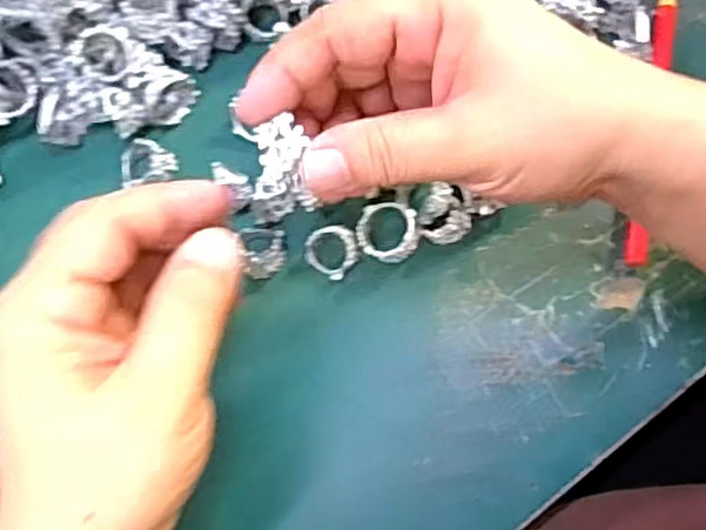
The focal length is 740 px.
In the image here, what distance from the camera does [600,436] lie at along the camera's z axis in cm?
30.0

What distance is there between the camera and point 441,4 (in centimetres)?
21.5

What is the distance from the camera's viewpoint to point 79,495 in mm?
206

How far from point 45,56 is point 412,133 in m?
0.210

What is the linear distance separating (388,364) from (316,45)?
144mm

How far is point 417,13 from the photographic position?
0.715 feet

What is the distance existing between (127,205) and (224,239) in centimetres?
2.9

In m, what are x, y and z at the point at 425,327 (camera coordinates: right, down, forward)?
(0.032, 0.027, 0.320)

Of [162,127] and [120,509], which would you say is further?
[162,127]

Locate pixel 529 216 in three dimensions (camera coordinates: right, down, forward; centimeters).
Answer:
(7.9, -2.2, 32.5)

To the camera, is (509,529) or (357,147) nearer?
(357,147)

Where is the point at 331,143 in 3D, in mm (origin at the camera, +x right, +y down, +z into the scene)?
(-5, -36, 229)

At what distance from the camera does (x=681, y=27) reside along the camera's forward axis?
34.0cm

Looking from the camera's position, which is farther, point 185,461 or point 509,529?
point 509,529

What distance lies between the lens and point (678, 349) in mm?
304

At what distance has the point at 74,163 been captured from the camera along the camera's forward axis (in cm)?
36.2

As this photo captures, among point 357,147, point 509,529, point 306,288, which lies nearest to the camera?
point 357,147

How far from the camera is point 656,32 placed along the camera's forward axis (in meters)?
0.335

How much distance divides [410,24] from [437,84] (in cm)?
1.9

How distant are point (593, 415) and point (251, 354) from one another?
15.0 cm

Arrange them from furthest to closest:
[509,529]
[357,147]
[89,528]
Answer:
[509,529], [357,147], [89,528]

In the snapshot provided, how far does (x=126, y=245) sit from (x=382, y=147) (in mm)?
81

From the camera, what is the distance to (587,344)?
0.308m
